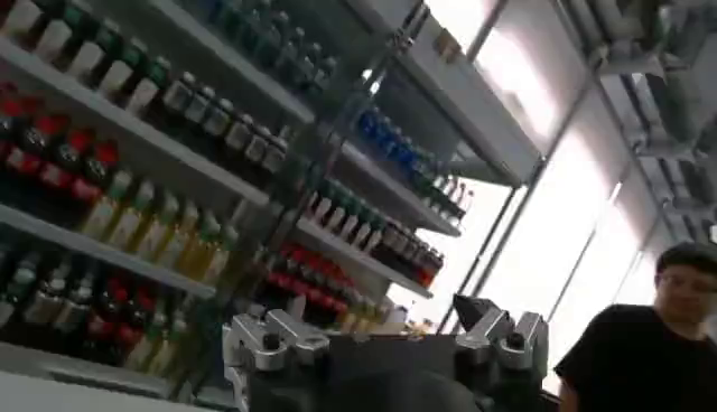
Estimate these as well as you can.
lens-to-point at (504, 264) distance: 3.10 m
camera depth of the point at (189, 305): 1.35 m
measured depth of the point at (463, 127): 1.64 m
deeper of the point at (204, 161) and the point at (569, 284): the point at (569, 284)
